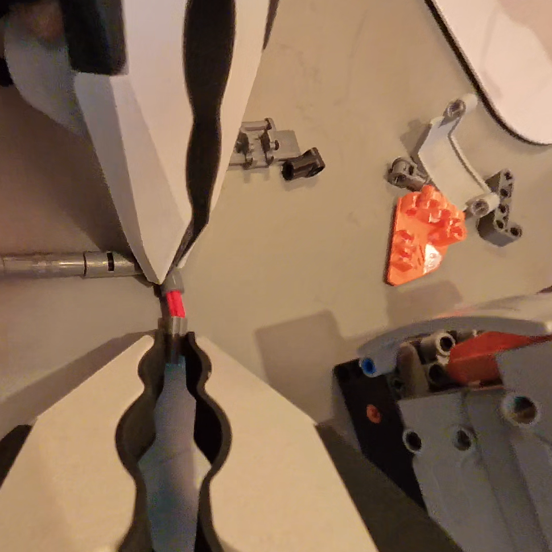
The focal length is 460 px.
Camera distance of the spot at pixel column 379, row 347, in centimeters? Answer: approximately 14.0 cm
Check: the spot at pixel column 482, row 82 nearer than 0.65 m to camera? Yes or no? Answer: yes
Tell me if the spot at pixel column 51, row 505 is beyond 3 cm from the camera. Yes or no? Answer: yes
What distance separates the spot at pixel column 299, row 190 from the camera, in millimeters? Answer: approximately 199 mm
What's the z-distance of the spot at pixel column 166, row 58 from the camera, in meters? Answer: approximately 0.111 m
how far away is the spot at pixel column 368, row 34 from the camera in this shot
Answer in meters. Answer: approximately 0.246 m
